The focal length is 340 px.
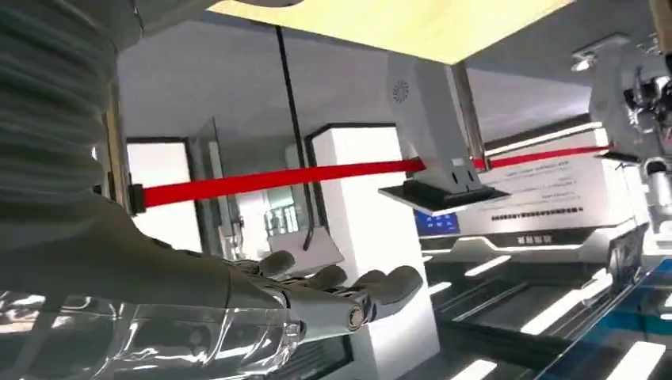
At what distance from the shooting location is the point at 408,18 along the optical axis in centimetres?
42.4

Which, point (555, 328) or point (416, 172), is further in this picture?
point (555, 328)

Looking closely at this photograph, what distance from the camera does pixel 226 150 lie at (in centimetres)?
385.2

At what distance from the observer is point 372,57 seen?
2296 millimetres

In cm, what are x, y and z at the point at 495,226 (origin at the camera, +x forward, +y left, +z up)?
(755.0, -351.6, -72.9)

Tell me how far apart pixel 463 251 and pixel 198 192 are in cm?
800.9

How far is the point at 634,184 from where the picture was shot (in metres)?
5.851

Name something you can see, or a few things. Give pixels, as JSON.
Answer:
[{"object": "red barrier band", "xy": [301, 175]}]

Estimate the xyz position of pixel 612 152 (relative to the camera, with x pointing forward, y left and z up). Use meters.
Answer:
(2.758, -2.248, 0.332)

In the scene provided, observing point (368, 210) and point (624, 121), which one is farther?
point (368, 210)

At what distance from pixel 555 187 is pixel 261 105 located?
20.624ft

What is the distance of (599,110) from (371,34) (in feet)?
10.748

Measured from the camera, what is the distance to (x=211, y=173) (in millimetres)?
3366

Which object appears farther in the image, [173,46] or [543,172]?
[543,172]

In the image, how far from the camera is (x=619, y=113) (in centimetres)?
270.7

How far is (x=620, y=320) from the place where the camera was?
3656 millimetres

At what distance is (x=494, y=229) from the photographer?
24.786 feet

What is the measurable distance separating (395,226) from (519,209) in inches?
179.29
